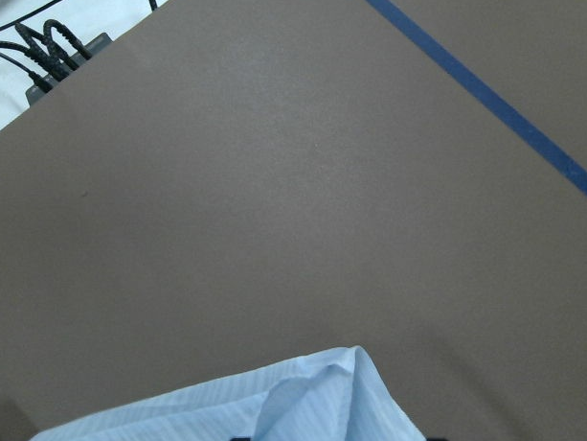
Between pixel (475,162) and pixel (216,64), the one that comes first in depth is pixel (475,162).
The image puts pixel (494,126) at a depth of 243 millimetres.
From where the picture was taken, pixel (338,205) is about 245 millimetres away.
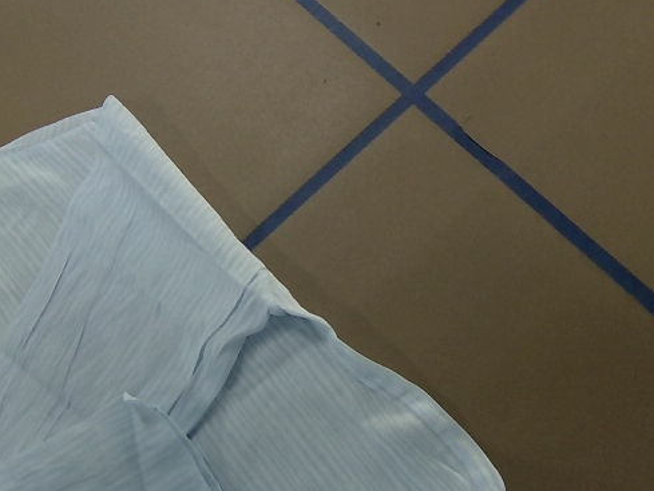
The image puts pixel (110,380) at a depth of 384 millimetres.
From where the picture was taken, pixel (409,109) is about 406 millimetres away.
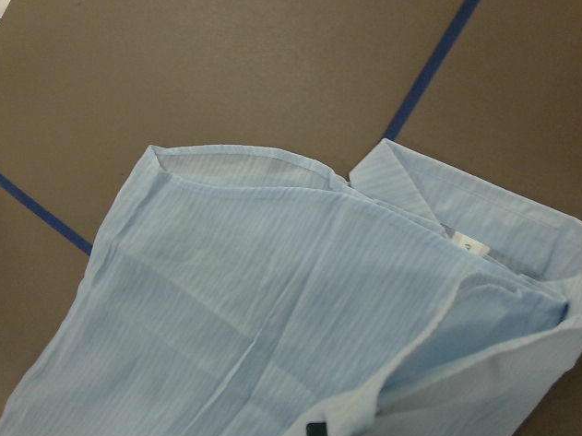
The image puts pixel (136,132) at a depth of 379 millimetres.
From where the picture was taken, pixel (85,256) is about 384 millimetres away.
